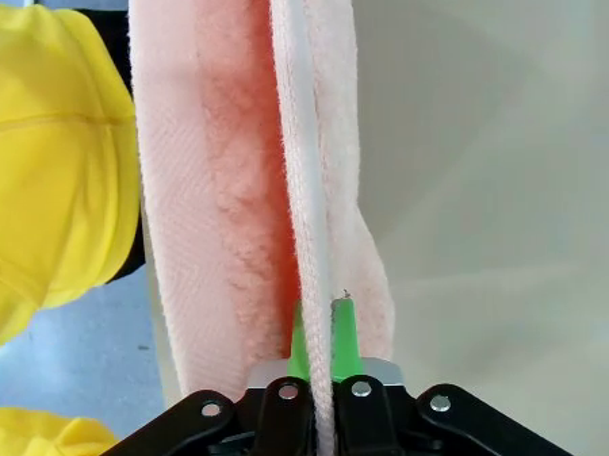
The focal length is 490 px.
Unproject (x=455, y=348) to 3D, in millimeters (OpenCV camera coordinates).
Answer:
(156, 127, 486)

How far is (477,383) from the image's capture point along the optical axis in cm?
48.4

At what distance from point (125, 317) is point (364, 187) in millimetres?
1446

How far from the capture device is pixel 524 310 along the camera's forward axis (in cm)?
46.0

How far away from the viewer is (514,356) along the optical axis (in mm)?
469

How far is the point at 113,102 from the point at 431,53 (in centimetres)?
39.3

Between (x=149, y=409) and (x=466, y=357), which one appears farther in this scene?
(x=149, y=409)

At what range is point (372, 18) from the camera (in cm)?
46.0

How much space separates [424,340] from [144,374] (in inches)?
58.06

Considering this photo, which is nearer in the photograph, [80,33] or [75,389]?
[80,33]

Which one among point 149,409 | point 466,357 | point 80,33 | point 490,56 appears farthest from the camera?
point 149,409

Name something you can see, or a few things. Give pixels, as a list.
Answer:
- towel [284, 125]

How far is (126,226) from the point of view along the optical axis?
0.640 meters

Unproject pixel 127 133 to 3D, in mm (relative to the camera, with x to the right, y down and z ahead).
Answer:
(-233, -122, 610)

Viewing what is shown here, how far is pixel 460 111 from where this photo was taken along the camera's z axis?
0.451 meters

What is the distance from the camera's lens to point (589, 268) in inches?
17.14

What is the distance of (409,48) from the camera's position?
456mm

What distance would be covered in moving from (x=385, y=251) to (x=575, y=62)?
272 millimetres
